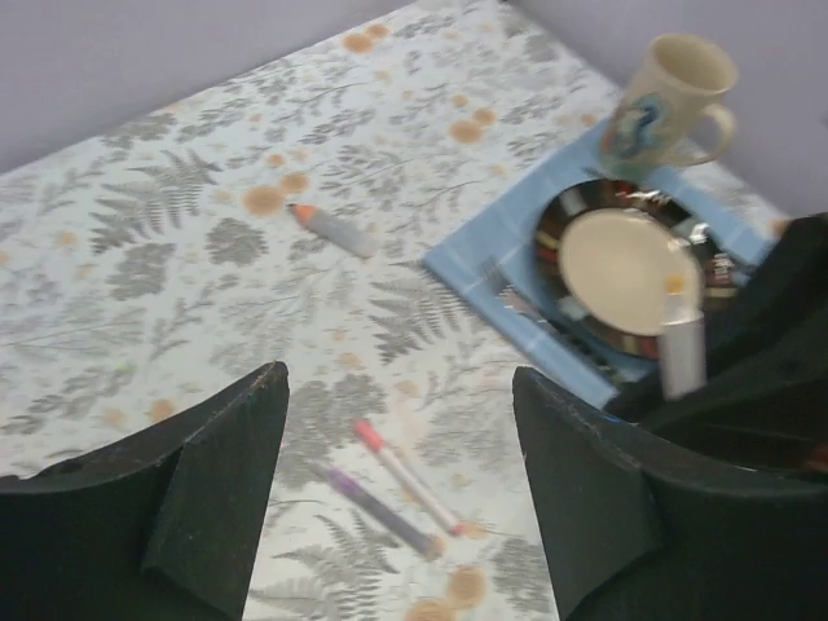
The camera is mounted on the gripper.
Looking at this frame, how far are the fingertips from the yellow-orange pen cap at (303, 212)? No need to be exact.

16 inches

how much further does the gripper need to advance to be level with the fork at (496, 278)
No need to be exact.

11 inches

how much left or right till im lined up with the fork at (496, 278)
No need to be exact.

right: 4 inches

